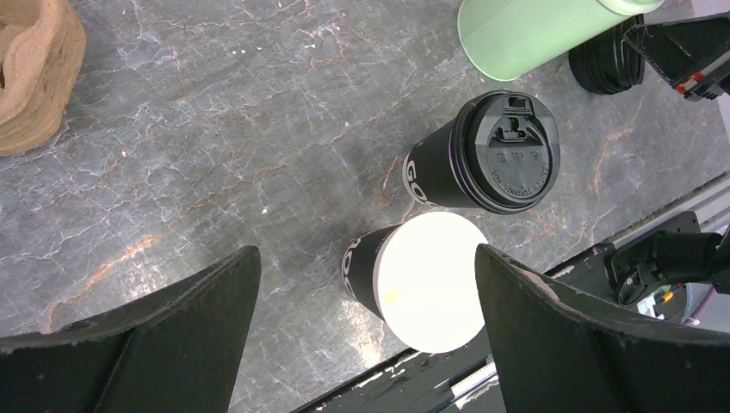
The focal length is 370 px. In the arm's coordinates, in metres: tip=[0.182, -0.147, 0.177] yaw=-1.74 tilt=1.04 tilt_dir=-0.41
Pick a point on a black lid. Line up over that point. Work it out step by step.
Black lid: pixel (513, 146)
Spot straight below the gripper: (289, 252)
Offset right in the image ≈ 0.132 m
Offset up in the image ≈ 0.072 m
Image right, in the arm's axes = (cos(yaw), sin(yaw)) = (cos(-1.74), sin(-1.74)) = (-0.168, -0.986)
Image up, in the arm's axes = (-sin(yaw), cos(yaw)) = (0.986, -0.168)
Move = offset right · image right + offset up · image up = 0.132 · (-0.168, -0.986) + 0.072 · (0.986, -0.168) = (0.049, -0.142) m
Target = tip + move = (0.182, -0.147) + (0.049, -0.142) = (0.231, -0.289) m
Distance to move = √(0.049² + (-0.142)²) = 0.150 m
Already lined up (within 0.02 m)? 0.150 ≥ 0.02, so no
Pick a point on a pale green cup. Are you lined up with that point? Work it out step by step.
Pale green cup: pixel (516, 32)
Spot straight below the gripper: (289, 252)
Offset right in the image ≈ 0.191 m
Offset up in the image ≈ 0.200 m
Image right, in the arm's axes = (cos(yaw), sin(yaw)) = (cos(-1.74), sin(-1.74)) = (-0.168, -0.986)
Image up, in the arm's axes = (-sin(yaw), cos(yaw)) = (0.986, -0.168)
Move = offset right · image right + offset up · image up = 0.191 · (-0.168, -0.986) + 0.200 · (0.986, -0.168) = (0.165, -0.222) m
Target = tip + move = (0.182, -0.147) + (0.165, -0.222) = (0.347, -0.369) m
Distance to move = √(0.165² + (-0.222)²) = 0.277 m
Lined up (within 0.02 m)? 0.277 ≥ 0.02, so no
